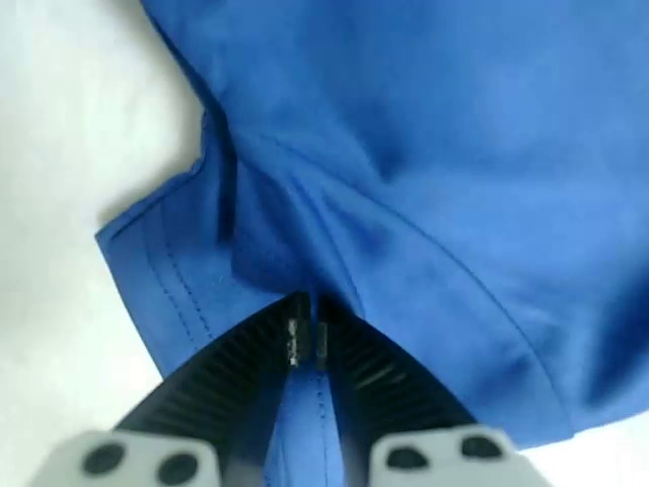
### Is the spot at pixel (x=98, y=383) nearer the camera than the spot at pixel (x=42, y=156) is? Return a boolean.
False

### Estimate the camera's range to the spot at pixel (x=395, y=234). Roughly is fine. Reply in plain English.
13 cm from the camera.

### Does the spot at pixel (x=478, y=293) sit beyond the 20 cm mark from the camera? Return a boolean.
False

